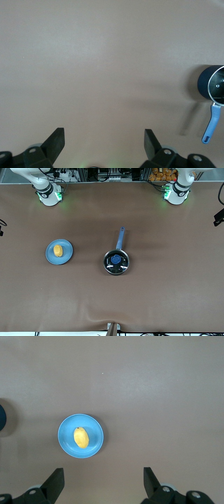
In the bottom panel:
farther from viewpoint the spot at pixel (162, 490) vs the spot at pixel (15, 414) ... the spot at pixel (15, 414)
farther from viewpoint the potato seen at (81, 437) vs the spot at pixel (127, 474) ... the spot at pixel (127, 474)
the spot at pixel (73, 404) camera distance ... 58.2 cm
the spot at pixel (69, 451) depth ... 60.1 cm
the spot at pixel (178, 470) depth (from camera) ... 61.7 cm
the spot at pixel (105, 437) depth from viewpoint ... 60.1 cm
